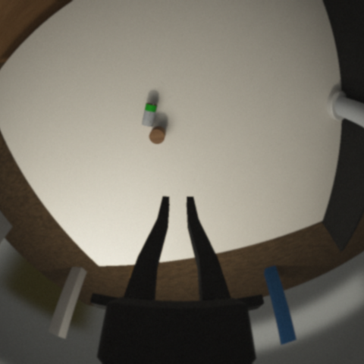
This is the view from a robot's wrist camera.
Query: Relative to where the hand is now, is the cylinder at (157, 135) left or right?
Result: left
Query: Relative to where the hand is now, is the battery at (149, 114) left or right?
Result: left
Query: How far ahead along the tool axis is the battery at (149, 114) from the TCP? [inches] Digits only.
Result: 10.4
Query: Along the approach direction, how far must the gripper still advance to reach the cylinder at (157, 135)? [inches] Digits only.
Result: 10.3
